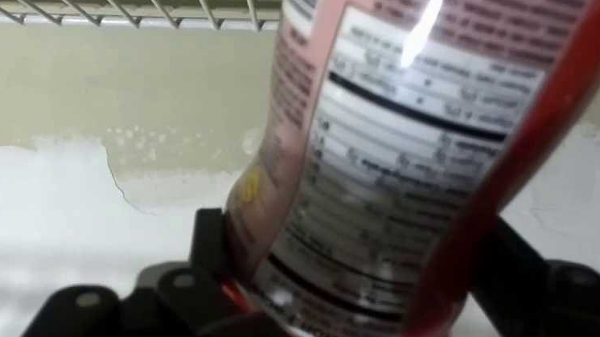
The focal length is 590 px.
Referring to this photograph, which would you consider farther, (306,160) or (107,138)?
(107,138)

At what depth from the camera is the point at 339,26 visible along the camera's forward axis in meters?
0.103

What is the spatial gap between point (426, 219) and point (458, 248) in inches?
0.50

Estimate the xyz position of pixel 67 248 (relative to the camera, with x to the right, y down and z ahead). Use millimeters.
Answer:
(-155, 53, 380)

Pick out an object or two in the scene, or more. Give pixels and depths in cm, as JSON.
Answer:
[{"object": "red container", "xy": [411, 103], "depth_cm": 10.4}]

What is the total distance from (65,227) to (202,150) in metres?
0.106

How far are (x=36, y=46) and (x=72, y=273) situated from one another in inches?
6.15

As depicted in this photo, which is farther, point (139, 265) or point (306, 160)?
point (139, 265)

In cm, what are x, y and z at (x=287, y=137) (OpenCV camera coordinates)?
(-0.3, -0.6, 12.1)

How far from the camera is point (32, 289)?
0.379 metres

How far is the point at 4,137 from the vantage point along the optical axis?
385 millimetres

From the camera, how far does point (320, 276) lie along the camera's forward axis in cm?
12.8

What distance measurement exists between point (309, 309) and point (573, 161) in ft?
0.963

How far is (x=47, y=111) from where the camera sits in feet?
1.263

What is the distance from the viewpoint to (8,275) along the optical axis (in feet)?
1.246

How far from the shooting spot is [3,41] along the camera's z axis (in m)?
0.387

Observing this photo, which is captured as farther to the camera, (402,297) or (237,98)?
(237,98)

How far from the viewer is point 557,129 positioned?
10.7 cm
